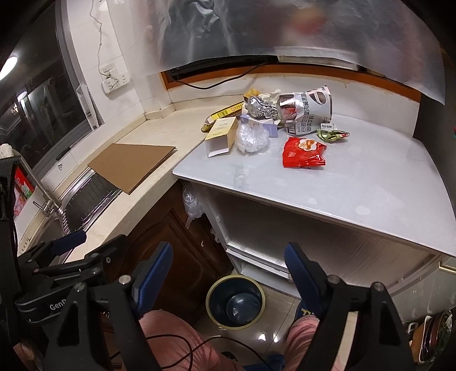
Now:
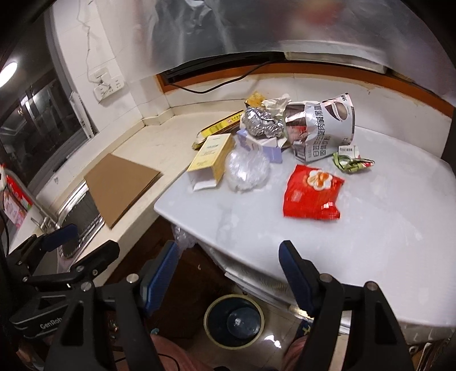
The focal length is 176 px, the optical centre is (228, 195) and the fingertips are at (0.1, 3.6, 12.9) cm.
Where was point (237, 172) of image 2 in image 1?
[246, 138]
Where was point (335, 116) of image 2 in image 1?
[316, 101]
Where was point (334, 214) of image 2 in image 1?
[321, 162]
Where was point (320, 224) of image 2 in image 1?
[311, 171]
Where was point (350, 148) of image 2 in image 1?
[330, 125]
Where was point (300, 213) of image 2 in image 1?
[296, 163]
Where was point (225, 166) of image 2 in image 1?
[236, 136]
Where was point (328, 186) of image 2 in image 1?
[314, 148]
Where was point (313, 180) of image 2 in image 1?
[303, 145]
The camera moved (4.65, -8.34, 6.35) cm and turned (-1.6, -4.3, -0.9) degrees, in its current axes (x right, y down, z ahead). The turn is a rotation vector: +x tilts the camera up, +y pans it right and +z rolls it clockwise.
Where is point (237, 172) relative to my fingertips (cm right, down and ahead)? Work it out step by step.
Match in image 1: (246, 138)
Lens distortion: too large to triangulate
Depth by eye ≈ 25.4 cm
Right of the camera = (x - centre x) × depth / focal length = (237 - 228) × 25.4 / 176 = 1.3 cm
Down from the camera = (y - centre y) × depth / focal length = (172 - 195) × 25.4 / 176 = -3.3 cm
From the fingertips = (right, down, depth) - fingertips = (1.3, -3.3, 25.4) - (0.1, 3.6, 12.9) = (1.2, -6.9, 12.5) cm
Between the fingers? no
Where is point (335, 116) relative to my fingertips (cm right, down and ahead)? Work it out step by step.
Match in image 1: (316, 101)
Lens distortion: too large to triangulate
Depth by eye ≈ 21.9 cm
Right of the camera ≈ 16.7 cm
Down from the camera ≈ -12.4 cm
From the fingertips = (right, down, depth) - fingertips = (16.7, -12.4, 21.9) - (0.1, 3.6, 12.9) = (16.6, -16.0, 9.0) cm
Between the fingers? no
